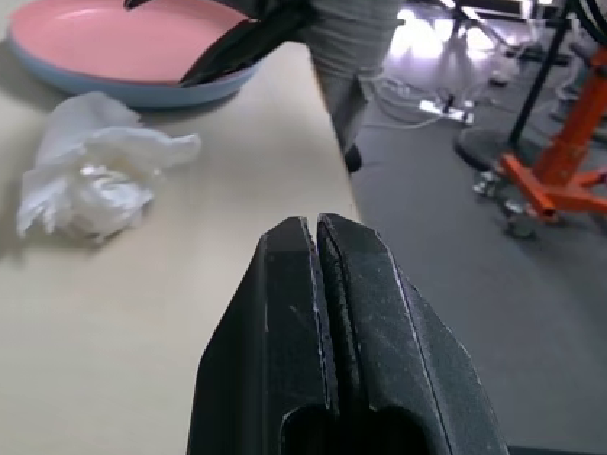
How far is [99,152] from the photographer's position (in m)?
0.248

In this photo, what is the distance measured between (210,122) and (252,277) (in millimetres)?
316

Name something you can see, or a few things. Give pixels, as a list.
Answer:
- pink plate (122,36)
- light blue plate (93,87)

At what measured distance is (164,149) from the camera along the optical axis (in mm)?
261

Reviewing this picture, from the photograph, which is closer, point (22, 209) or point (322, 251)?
point (322, 251)

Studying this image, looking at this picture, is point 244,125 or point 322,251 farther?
point 244,125

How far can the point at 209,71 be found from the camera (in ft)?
1.014

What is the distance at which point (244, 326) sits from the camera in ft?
0.231

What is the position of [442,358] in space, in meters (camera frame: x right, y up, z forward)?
(0.016, -0.015, 0.067)

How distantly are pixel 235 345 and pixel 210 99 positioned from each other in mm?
345

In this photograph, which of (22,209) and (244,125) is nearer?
(22,209)

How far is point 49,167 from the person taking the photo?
0.795 ft

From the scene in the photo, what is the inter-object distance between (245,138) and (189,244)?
11.5 cm

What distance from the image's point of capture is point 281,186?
1.092 ft

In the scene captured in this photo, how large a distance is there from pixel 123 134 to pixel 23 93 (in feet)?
0.514

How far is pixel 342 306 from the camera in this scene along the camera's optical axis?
2.77 inches

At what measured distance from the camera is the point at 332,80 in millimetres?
828

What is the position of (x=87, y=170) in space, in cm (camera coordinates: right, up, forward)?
(-9.5, 2.5, 24.5)
